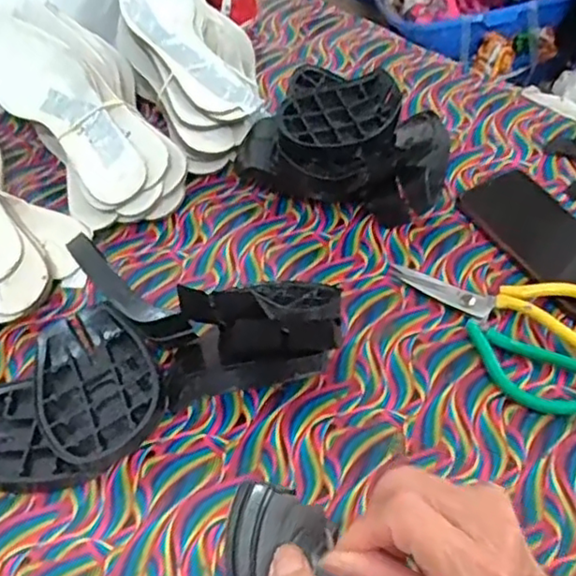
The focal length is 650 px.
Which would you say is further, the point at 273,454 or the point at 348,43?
the point at 348,43

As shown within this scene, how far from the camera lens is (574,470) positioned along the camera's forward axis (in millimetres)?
426

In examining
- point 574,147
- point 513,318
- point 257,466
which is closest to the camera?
point 257,466

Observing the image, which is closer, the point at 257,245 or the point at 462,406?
the point at 462,406

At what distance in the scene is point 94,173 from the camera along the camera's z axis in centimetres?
59.5

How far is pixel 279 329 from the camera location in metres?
0.414

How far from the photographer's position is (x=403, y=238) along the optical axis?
582mm

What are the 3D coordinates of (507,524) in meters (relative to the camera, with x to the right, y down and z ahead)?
(0.094, 0.102, 0.269)

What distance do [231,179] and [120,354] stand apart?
0.236 m

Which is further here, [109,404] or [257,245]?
[257,245]

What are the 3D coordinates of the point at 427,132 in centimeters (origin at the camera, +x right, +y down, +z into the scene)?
(12.9, -14.2, 59.9)

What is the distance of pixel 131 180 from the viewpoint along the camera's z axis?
57.7 centimetres

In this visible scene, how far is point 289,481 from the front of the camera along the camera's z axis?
1.422 ft

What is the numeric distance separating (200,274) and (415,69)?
1.269 ft

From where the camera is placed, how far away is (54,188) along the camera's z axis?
65.8 centimetres

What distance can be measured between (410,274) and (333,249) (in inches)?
2.87

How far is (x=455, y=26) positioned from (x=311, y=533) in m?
1.724

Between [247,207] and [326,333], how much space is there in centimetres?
23.3

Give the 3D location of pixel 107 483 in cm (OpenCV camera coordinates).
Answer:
(-12.4, 13.4, 44.2)

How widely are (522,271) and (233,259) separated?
249mm

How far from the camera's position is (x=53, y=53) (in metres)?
0.665

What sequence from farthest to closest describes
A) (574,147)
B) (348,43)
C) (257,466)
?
(348,43), (574,147), (257,466)

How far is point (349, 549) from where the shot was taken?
10.92 inches
